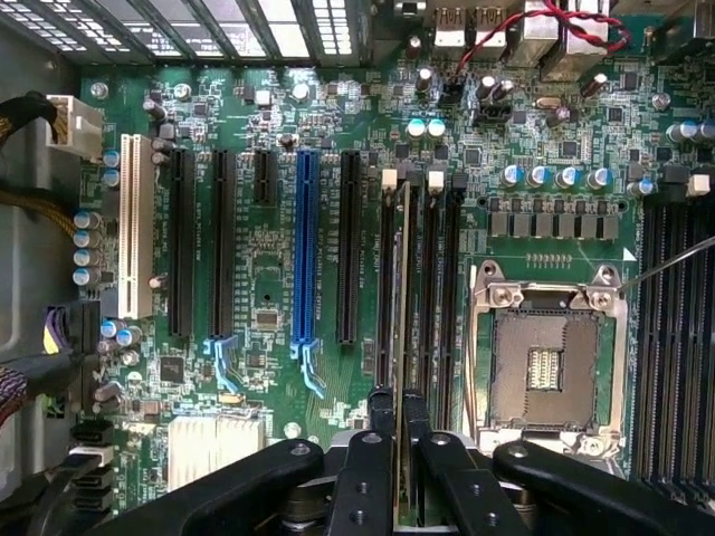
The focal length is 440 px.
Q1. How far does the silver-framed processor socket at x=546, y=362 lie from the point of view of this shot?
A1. 21.0 cm

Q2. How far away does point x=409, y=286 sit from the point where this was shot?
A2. 21.0 cm

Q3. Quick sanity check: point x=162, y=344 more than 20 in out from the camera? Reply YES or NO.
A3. NO

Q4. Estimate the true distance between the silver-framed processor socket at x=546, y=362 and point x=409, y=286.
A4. 7.5 cm

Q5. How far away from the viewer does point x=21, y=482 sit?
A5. 20.3 cm

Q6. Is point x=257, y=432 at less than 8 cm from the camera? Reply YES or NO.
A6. NO

